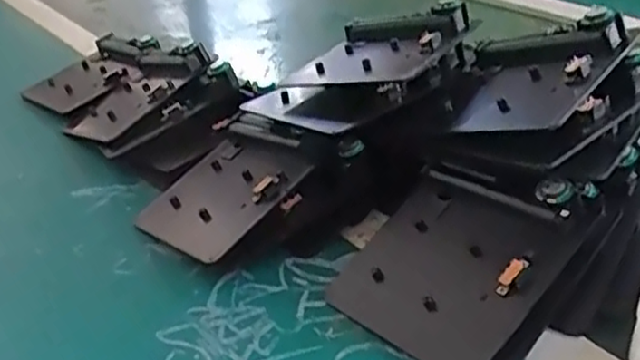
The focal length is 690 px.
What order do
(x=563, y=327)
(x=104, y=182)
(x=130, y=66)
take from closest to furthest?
(x=563, y=327), (x=104, y=182), (x=130, y=66)

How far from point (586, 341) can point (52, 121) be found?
52.5 cm

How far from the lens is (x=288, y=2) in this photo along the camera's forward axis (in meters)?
1.213

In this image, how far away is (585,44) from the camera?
45.9 centimetres

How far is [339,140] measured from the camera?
0.479m

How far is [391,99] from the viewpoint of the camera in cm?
48.7

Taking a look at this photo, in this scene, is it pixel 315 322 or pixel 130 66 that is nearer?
pixel 315 322

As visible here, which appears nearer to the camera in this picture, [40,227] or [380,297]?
[380,297]

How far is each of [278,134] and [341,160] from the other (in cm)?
5.4

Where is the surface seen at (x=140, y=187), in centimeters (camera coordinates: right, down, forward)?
(-14.5, 0.6, 55.5)

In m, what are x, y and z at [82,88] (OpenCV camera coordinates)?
(-0.245, -0.095, 0.705)

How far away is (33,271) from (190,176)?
134 mm

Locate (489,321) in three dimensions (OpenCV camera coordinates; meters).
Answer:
(0.091, 0.076, 0.376)

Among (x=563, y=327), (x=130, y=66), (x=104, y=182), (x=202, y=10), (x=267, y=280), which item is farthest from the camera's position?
(x=202, y=10)

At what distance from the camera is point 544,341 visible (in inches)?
14.91

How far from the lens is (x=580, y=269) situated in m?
0.393

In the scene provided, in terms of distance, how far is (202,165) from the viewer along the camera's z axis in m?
0.537

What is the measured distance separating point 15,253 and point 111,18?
2.049ft

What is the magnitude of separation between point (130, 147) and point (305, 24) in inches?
28.65

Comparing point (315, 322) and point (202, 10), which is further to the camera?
point (202, 10)

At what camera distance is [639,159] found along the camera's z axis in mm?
440

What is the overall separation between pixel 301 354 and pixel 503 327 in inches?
4.36

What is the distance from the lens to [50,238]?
51.7 cm
